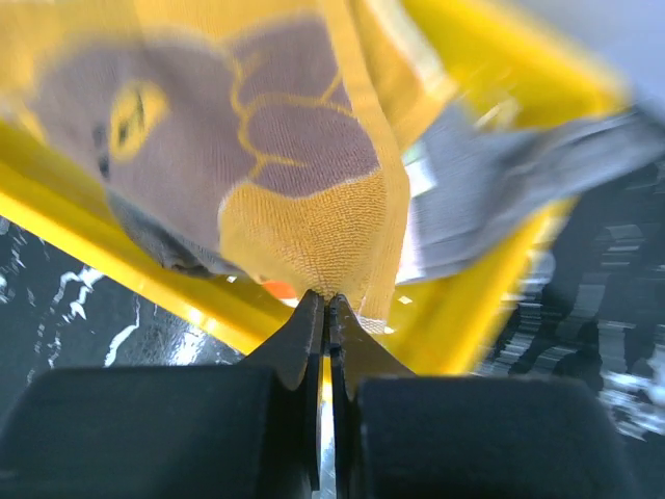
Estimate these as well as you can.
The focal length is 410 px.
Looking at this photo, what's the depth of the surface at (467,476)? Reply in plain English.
It's roughly 1.2 inches from the lens.
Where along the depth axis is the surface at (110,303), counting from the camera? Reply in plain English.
Looks like 11.5 inches.
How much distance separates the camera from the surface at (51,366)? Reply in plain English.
Roughly 11.4 inches from the viewpoint.
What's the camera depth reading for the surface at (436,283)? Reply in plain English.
The surface at (436,283) sits about 11.7 inches away.
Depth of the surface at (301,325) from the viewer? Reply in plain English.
It's 4.2 inches away.
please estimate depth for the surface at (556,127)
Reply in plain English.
Depth: 9.6 inches.
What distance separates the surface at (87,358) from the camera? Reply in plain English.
Looks like 11.4 inches.
